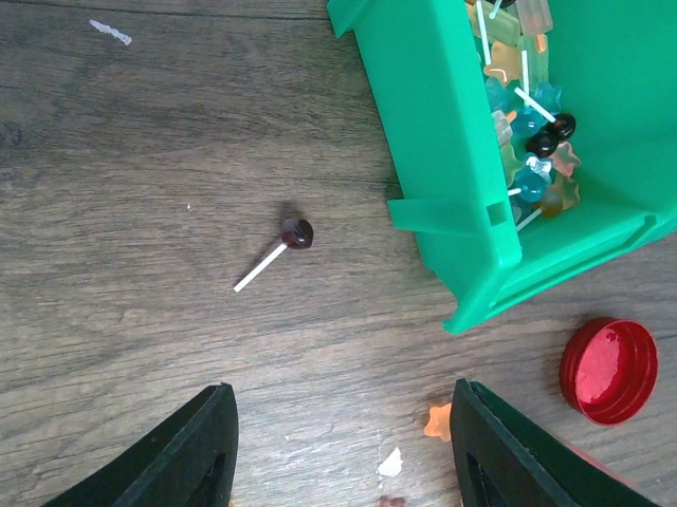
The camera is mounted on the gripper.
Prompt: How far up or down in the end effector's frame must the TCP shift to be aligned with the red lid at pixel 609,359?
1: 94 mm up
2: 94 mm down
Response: 2

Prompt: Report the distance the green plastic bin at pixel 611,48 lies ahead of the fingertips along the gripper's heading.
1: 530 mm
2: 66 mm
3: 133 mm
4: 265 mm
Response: 3

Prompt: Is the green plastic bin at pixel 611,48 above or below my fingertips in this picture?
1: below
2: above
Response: 2

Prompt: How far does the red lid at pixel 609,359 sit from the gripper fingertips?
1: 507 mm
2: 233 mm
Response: 2

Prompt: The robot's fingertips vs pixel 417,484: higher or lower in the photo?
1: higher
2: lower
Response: 1

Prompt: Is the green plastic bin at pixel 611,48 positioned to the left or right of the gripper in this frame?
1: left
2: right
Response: 2

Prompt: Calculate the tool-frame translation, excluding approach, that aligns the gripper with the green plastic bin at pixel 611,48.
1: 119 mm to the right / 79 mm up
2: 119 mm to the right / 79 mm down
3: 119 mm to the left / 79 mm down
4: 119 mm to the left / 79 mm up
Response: 1

